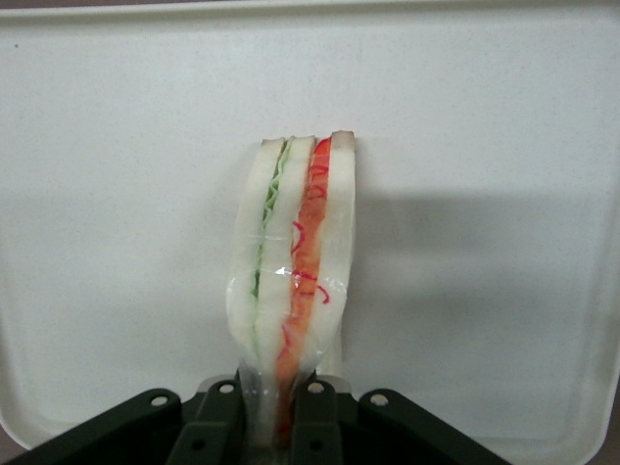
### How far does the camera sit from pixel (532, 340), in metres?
0.219 metres

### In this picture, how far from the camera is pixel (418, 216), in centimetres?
20.7 centimetres

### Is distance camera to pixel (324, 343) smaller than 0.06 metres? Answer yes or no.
No

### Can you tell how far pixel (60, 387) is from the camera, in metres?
0.251 metres

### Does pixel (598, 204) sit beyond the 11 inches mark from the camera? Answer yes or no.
No

